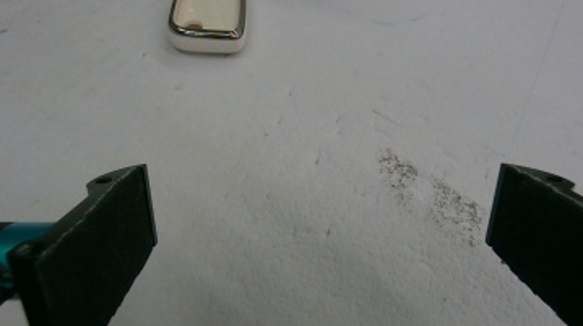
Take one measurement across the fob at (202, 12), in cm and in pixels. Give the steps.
True span ≈ 3.9 cm
Endpoints: (171, 12), (246, 12)
Span in pixels = 246 - 171 = 75 px
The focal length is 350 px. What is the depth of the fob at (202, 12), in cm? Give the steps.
Depth = focal length · true span / span in pixels = 350 · 3.9 / 75 = 18.2 cm
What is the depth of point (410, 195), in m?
0.152
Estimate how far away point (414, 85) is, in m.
0.186
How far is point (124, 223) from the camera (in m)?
0.077
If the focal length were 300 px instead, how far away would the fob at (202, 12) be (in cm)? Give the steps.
Depth = focal length · true span / span in pixels = 300 · 3.9 / 75 = 15.6 cm
